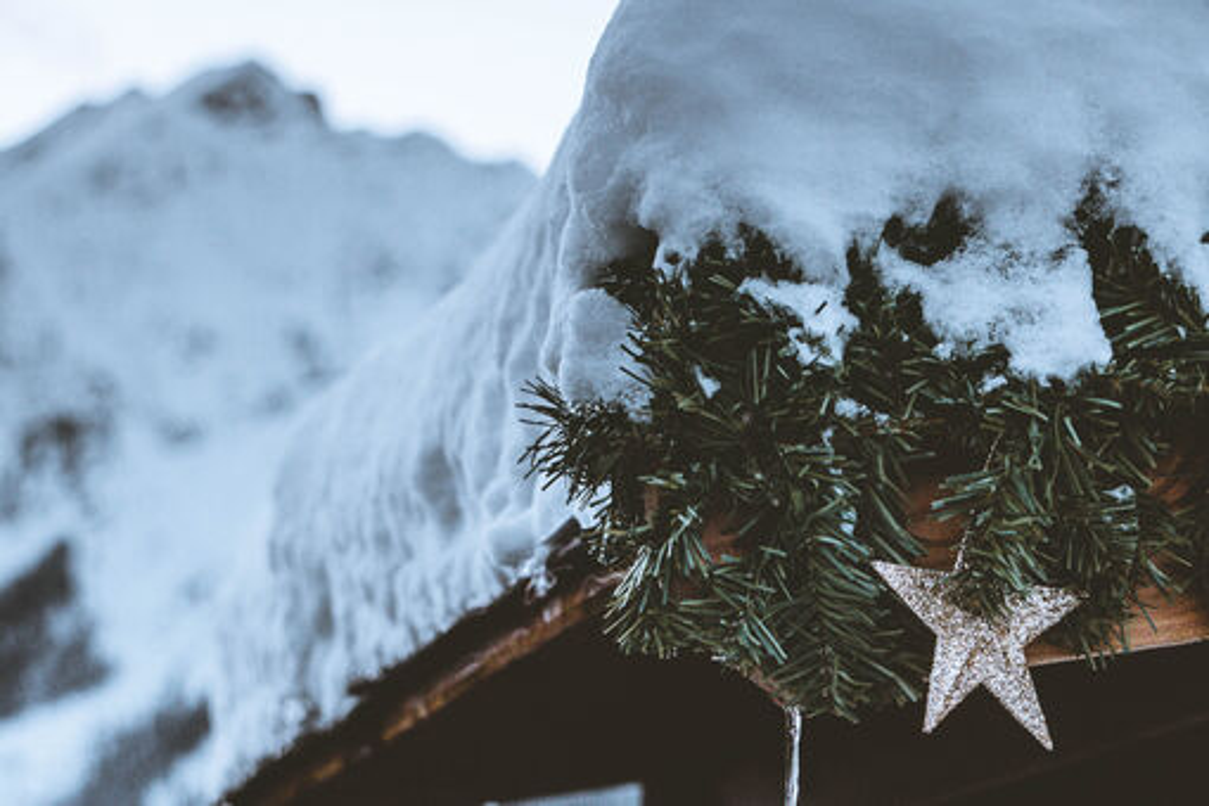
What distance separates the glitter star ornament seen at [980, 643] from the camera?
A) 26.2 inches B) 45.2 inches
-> A
